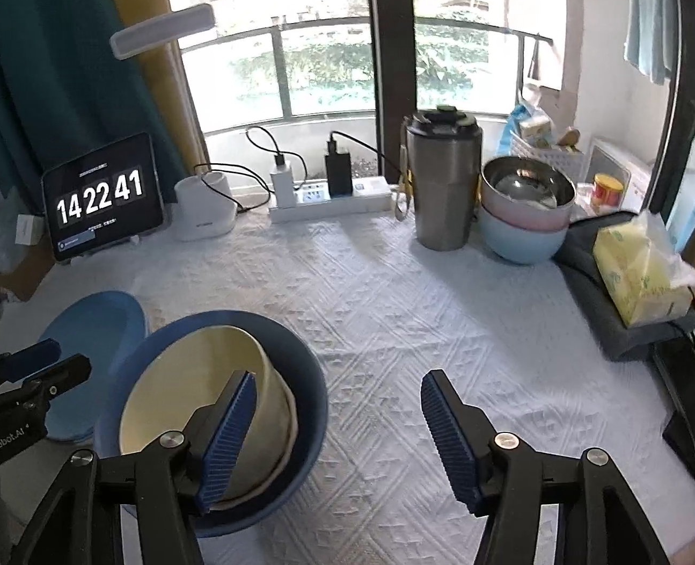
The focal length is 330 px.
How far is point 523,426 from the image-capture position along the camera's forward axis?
22.7cm

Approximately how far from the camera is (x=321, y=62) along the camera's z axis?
1632 mm

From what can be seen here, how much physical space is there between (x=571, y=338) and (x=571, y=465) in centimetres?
27.9

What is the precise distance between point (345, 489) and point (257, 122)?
6.879ft

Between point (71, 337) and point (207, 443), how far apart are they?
39.9 centimetres

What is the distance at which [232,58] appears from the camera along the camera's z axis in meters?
1.554

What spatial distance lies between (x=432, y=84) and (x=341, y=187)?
1.766 meters

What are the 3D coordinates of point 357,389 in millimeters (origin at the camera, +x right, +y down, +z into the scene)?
(9, 92, 275)

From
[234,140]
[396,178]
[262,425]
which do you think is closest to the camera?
[262,425]

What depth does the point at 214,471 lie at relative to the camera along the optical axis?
7.1cm

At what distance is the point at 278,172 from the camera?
0.444 meters

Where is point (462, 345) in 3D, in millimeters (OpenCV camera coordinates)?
(111, 59, 299)

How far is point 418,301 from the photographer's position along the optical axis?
13.73 inches

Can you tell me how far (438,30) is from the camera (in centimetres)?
150.2

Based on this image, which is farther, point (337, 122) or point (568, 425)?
point (337, 122)

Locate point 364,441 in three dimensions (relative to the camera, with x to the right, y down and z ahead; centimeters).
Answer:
(1.4, 12.4, 23.8)

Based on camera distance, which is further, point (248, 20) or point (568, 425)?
point (248, 20)

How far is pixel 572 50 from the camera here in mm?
1324

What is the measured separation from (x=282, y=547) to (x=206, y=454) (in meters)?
0.178

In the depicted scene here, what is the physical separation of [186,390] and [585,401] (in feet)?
1.099

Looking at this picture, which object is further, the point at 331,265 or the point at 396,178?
the point at 396,178

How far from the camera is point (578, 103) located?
1553 mm

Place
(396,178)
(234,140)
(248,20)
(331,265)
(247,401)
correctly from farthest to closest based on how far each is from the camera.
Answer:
(234,140) → (248,20) → (396,178) → (331,265) → (247,401)
